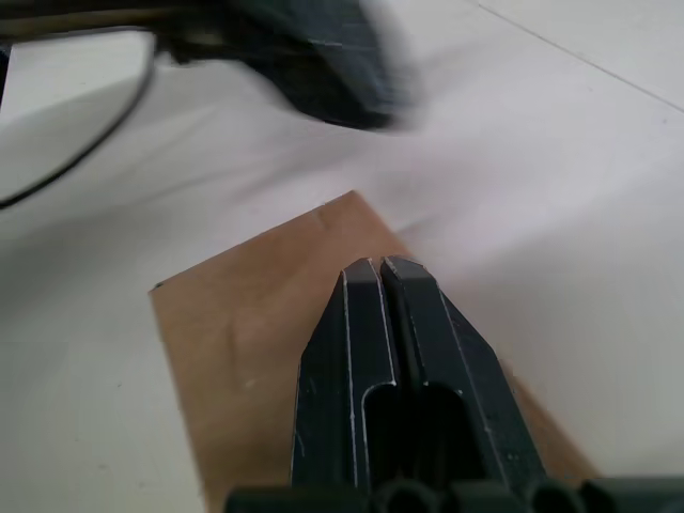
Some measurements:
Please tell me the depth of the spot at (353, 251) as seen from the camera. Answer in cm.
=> It's roughly 11.2 centimeters from the lens.
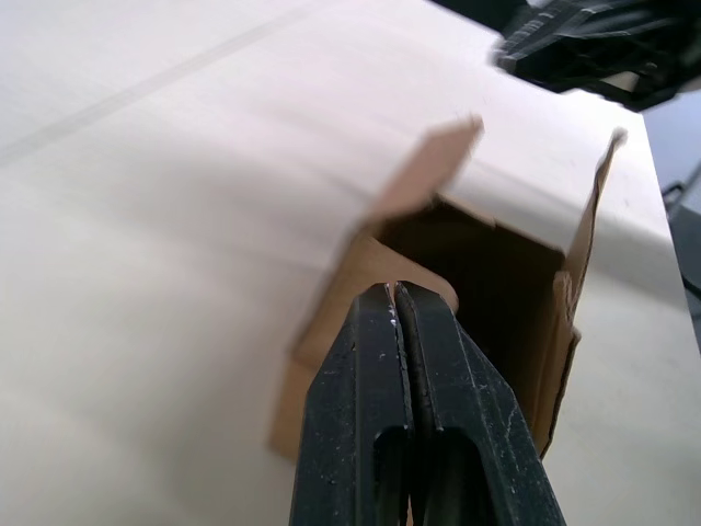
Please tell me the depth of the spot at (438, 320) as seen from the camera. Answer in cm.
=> It's roughly 7.2 centimeters from the lens.
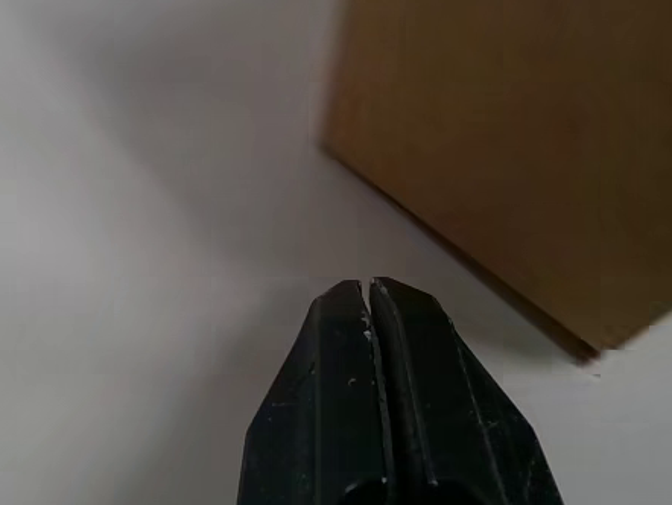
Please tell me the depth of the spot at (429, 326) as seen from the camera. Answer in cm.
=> It's roughly 7.4 centimeters from the lens.
